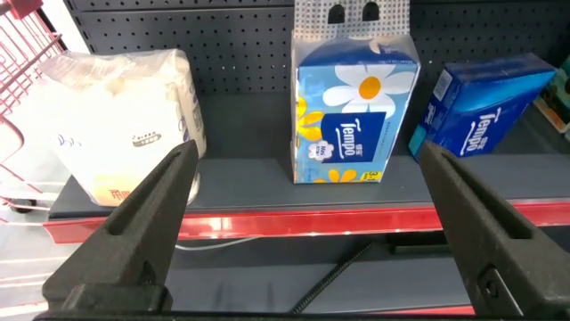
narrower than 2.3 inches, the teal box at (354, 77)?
No
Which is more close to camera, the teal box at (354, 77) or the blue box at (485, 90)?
The teal box
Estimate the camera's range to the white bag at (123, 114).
30.7 centimeters
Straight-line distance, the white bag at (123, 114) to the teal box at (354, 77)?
25.0 centimeters
